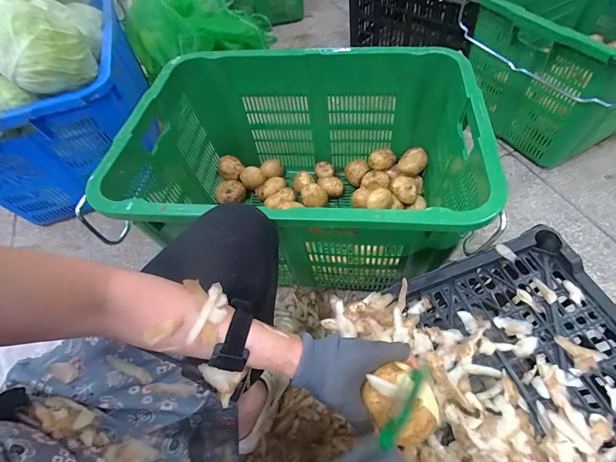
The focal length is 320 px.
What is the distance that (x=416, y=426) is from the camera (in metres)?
0.323

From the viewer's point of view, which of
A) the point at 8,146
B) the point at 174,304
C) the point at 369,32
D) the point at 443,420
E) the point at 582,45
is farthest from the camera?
the point at 369,32

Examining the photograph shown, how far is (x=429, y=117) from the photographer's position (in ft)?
2.618

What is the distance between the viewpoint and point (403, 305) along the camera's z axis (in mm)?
447

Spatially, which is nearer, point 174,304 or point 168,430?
point 174,304

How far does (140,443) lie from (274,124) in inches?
31.65

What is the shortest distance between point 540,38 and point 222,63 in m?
0.807

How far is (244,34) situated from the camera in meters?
1.485

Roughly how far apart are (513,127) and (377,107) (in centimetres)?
47.0

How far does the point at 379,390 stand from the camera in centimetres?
32.2

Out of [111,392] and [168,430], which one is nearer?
[111,392]

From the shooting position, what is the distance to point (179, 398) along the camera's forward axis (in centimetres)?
37.9

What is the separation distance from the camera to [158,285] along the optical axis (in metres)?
0.332

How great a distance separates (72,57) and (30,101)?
0.439 ft

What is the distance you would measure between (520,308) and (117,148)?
739 mm

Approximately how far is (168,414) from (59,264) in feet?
0.690

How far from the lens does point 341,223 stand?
46.6 cm

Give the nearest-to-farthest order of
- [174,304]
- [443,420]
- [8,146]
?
[174,304]
[443,420]
[8,146]

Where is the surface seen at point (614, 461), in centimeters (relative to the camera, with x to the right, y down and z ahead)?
(34.2, 25.6, 33.1)

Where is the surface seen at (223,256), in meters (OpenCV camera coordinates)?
(-0.096, 0.029, 0.376)

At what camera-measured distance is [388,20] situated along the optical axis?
1.478 metres

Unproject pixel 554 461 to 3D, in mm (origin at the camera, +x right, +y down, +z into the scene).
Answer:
(274, 255, 334)
